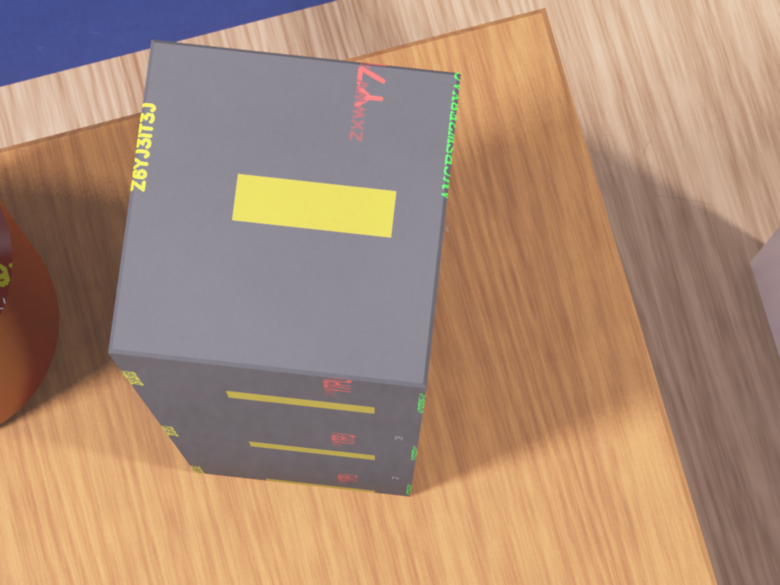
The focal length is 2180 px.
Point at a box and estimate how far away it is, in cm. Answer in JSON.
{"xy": [286, 261], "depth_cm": 44.3}
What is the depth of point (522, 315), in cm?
66.2
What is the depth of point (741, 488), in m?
1.32
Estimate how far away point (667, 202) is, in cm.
135.4
